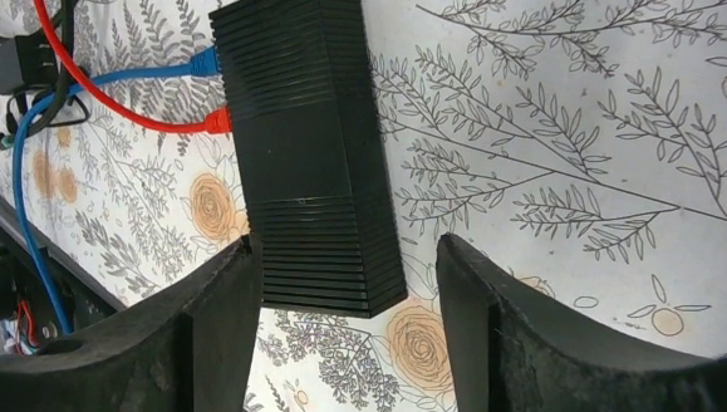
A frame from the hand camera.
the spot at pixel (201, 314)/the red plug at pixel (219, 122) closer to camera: The spot at pixel (201, 314)
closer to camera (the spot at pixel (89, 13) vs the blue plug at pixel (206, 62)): The blue plug at pixel (206, 62)
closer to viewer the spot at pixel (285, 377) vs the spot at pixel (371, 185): The spot at pixel (371, 185)
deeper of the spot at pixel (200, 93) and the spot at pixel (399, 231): The spot at pixel (200, 93)
